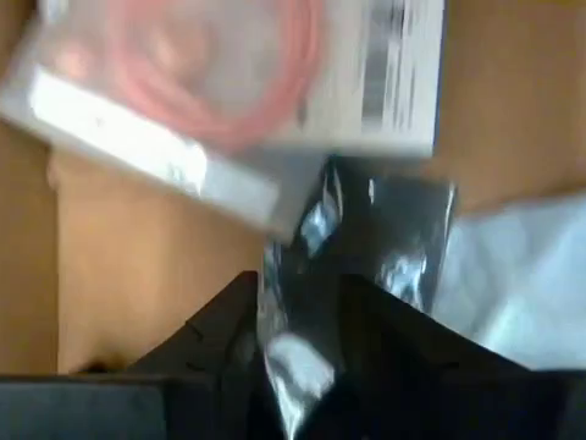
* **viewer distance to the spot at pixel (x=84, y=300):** 15.9 cm.
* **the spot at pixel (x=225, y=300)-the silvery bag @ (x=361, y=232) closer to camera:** The spot at pixel (x=225, y=300).
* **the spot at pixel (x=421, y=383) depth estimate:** 6.3 cm.
